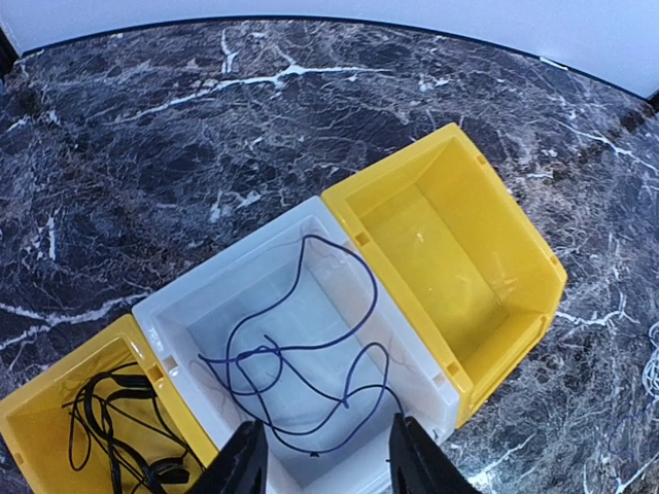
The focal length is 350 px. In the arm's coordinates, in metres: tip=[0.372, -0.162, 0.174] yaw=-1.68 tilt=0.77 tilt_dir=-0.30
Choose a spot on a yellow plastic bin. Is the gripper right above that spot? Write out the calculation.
Yellow plastic bin: at (472, 275)
Spot straight below the gripper: (289, 395)
Gap right in the picture ~ 0.153 m
Gap up in the picture ~ 0.091 m
Picture right, in the arm's axes = (cos(yaw), sin(yaw)) = (cos(-1.68), sin(-1.68)) = (-0.109, -0.994)
Picture up, in the arm's axes = (-sin(yaw), cos(yaw)) = (0.994, -0.109)
Move = gap right * picture right + gap up * picture up = 0.153 * (-0.109, -0.994) + 0.091 * (0.994, -0.109) = (0.074, -0.162) m
Target = tip + move = (0.372, -0.162) + (0.074, -0.162) = (0.446, -0.324) m
Distance to move = sqrt(0.074**2 + (-0.162)**2) = 0.178 m
Lined up (within 0.02 m)? 0.178 >= 0.02, so no
